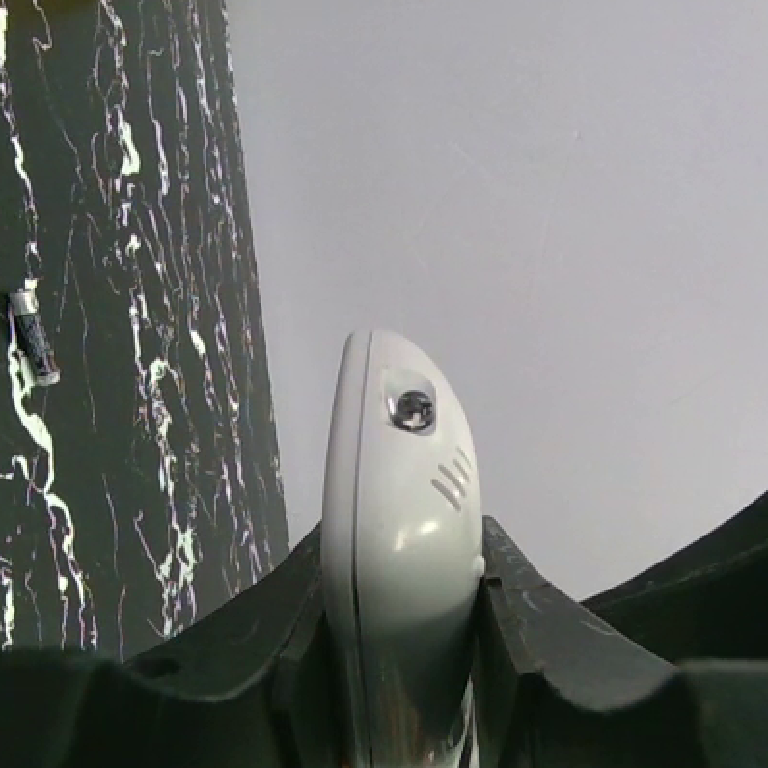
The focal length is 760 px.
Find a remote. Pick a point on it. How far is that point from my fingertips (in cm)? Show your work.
Where the fingertips would meet: pixel (408, 531), depth ≈ 14.9 cm
Remote: pixel (398, 448), depth ≈ 9.6 cm
Ahead = object depth − fingertip depth = 9.6 − 14.9 = -5.3 cm
Right of the fingertips ≈ -0.1 cm
Down from the fingertips ≈ -1.7 cm
Distance = √(ahead² + right² + down²) = √((-5.3)² + (-0.1)² + (-1.7)²) = 5.6 cm
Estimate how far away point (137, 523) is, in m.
0.423
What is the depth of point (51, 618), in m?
0.332
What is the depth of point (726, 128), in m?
0.747
